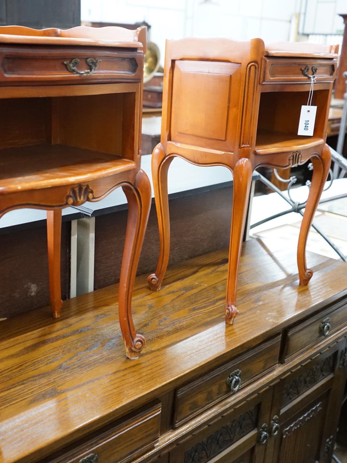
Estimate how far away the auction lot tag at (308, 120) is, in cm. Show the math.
Edges: (309, 105), (305, 136)
Real size ≈ 8.9 cm
Size in pixels = sqrt((309 - 305)^2 + (136 - 105)^2) = 31 px
Focal length ≈ 530 px
Distance = focal length * real size / size in pixels = 530 * 8.9 / 31 = 152.2 cm
